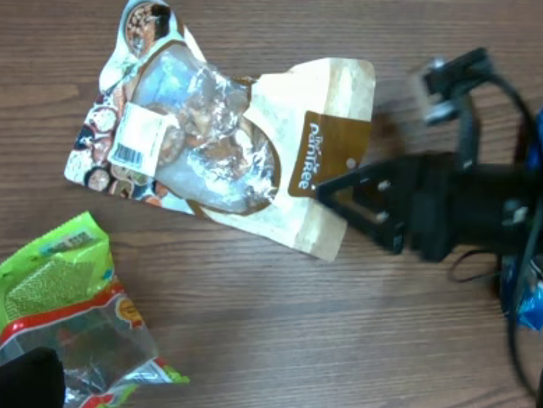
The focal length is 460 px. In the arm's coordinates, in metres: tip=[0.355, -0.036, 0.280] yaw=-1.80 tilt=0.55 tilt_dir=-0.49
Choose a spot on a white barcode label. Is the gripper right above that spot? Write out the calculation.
White barcode label: pixel (145, 123)
Going straight down, the gripper lands at: (239, 279)
Gap right in the picture ≈ -0.074 m
Gap up in the picture ≈ 0.118 m
Picture right, in the arm's axes = (cos(yaw), sin(yaw)) = (cos(-1.80), sin(-1.80)) = (-0.227, -0.974)
Picture up, in the arm's axes = (-sin(yaw), cos(yaw)) = (0.974, -0.227)
Move = gap right × picture right + gap up × picture up = -0.074 × (-0.227, -0.974) + 0.118 × (0.974, -0.227) = (0.132, 0.045) m
Target = tip + move = (0.355, -0.036) + (0.132, 0.045) = (0.487, 0.009) m
Length of the move = √(0.132² + 0.045²) = 0.139 m
Lined up (within 0.02 m)? 0.139 ≥ 0.02, so no
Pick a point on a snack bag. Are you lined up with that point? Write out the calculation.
Snack bag: pixel (49, 302)
Going straight down, the gripper lands at: (239, 279)
Gap right in the picture ≈ -0.132 m
Gap up in the picture ≈ -0.012 m
Picture right, in the arm's axes = (cos(yaw), sin(yaw)) = (cos(-1.80), sin(-1.80)) = (-0.227, -0.974)
Picture up, in the arm's axes = (-sin(yaw), cos(yaw)) = (0.974, -0.227)
Move = gap right × picture right + gap up × picture up = -0.132 × (-0.227, -0.974) + (-0.012) × (0.974, -0.227) = (0.018, 0.131) m
Target = tip + move = (0.355, -0.036) + (0.018, 0.131) = (0.373, 0.095) m
Length of the move = √(0.018² + 0.131²) = 0.132 m
Lined up (within 0.02 m)? 0.132 ≥ 0.02, so no
